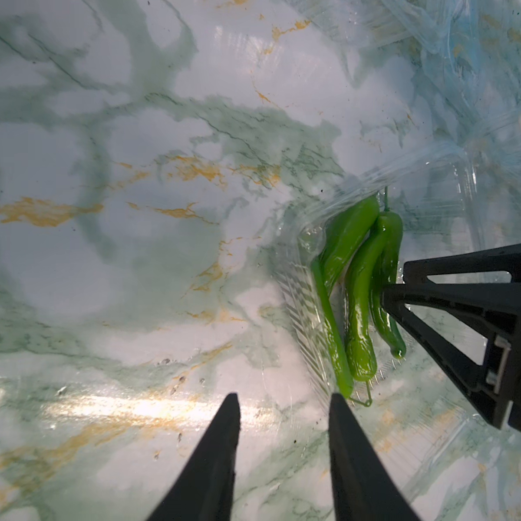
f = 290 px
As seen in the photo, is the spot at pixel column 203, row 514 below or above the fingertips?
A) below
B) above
A
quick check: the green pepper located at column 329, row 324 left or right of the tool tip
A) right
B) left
A
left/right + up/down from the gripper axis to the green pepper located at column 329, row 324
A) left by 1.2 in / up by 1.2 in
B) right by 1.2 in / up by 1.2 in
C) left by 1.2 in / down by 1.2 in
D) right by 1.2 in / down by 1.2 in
D
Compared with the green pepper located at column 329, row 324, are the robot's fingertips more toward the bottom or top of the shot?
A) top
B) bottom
B
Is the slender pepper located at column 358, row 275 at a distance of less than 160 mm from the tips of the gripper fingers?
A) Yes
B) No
A
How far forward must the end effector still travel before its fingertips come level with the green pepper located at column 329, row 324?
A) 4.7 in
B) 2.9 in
B
